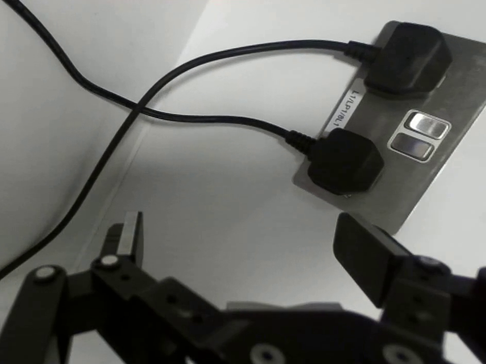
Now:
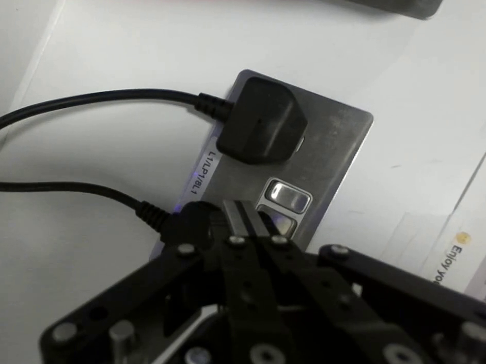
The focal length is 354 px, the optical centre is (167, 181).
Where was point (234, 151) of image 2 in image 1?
[380, 85]
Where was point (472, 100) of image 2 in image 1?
out of view
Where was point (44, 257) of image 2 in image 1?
[200, 177]
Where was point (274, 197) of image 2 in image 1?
[413, 126]
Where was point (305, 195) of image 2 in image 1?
[444, 123]
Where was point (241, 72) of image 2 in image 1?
[387, 23]
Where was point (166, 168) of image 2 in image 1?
[312, 105]
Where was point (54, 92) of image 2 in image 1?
[216, 48]
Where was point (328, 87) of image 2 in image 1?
[474, 31]
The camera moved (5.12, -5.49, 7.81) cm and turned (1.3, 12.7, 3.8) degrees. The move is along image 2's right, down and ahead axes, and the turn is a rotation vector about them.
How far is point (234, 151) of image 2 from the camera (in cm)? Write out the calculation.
Match in image 1: (380, 85)
Lens distortion: small
Without the rotation = (380, 85) rotated by (-1.3, -12.7, -3.8) degrees = (278, 92)
Shift in y = 92 - 151 = -59 px
Pixels from centre = 92 - 181 = -89 px
Depth = (focal length * move down - pixels from centre * move ahead) / shift = (354 * (-5.49) - (-89) * 7.81) / (-59) = (-1943.46 - (-695.09)) / (-59) = -1248.37 / (-59) = 21.2 cm
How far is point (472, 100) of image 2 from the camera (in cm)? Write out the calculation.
Match in image 1: out of view, so can't triangulate
Estimated depth ≈ 19.2 cm
